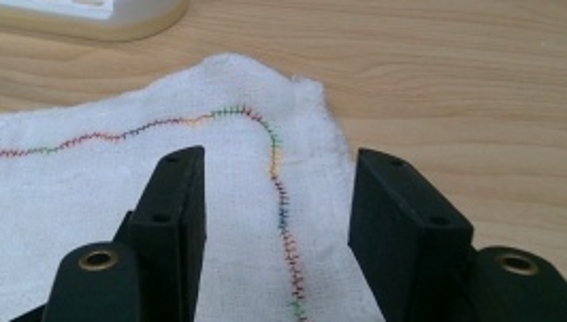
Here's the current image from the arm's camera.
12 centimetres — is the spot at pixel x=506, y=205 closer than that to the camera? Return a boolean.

False

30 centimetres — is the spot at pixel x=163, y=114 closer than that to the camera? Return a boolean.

True

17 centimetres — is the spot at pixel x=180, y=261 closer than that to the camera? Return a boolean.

True

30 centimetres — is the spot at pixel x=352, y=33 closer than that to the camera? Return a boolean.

True

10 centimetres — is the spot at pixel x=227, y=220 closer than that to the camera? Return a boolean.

False

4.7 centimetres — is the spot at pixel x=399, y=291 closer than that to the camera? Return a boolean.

False

